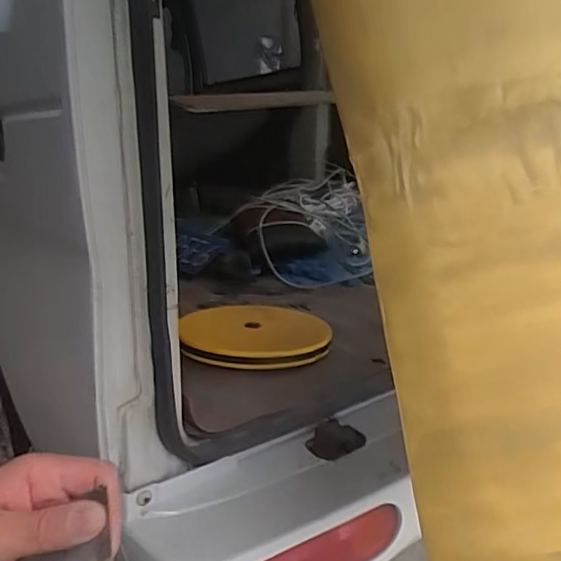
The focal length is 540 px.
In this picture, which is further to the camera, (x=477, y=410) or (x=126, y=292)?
(x=126, y=292)

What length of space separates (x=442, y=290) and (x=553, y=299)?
4.1 centimetres

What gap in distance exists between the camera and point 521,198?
0.701ft

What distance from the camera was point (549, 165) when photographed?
21.5 cm

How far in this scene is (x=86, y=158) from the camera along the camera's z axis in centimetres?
52.3

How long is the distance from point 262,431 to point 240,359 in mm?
150

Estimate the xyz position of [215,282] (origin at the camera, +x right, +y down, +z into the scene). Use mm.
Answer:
(-159, 4, 1314)

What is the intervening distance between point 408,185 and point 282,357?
0.62 meters

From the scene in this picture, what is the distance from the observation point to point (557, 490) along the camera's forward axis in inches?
8.17

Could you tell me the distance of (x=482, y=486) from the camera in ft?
0.71

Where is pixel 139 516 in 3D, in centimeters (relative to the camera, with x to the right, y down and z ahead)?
(-15.3, 25.7, 58.6)

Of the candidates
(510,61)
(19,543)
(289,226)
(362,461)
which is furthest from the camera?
(289,226)

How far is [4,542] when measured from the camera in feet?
0.86

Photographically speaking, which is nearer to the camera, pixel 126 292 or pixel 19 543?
pixel 19 543

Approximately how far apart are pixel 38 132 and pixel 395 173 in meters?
0.57

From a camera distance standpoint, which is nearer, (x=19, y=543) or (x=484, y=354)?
(x=484, y=354)

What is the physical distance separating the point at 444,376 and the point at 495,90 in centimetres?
11.5

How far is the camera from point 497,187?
0.21m

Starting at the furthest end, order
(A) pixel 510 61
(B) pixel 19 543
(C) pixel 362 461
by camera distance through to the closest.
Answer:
(C) pixel 362 461
(B) pixel 19 543
(A) pixel 510 61

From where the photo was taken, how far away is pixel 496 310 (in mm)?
214

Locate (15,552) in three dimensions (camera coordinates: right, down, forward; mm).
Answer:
(-129, 133, 263)

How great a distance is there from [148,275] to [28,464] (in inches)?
11.78

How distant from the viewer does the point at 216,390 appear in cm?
75.7
